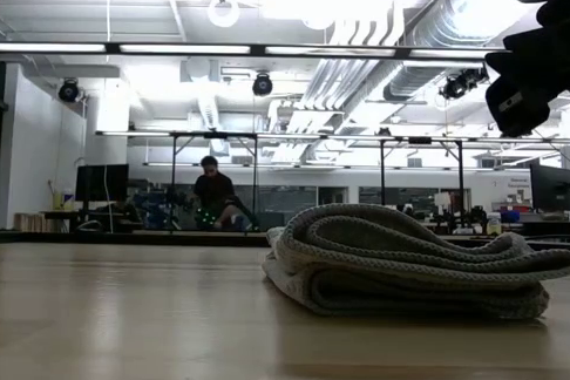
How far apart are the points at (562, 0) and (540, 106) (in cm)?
10.5
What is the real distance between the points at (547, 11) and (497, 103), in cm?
9.5
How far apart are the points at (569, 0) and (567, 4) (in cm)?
0.3
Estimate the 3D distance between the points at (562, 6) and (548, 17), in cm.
1.4
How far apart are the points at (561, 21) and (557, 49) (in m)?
0.094
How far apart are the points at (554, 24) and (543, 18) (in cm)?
1.2
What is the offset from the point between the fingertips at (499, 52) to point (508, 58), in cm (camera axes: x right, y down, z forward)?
1.7, 0.1, 1.2
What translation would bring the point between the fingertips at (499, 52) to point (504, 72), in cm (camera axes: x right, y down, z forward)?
1.2, 1.4, 1.0
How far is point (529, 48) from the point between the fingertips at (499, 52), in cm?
2.2
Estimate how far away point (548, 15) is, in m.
0.382
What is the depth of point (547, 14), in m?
0.382
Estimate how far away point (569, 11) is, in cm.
36.4
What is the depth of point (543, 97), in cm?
35.4
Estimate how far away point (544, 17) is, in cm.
38.5
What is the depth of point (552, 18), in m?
0.378
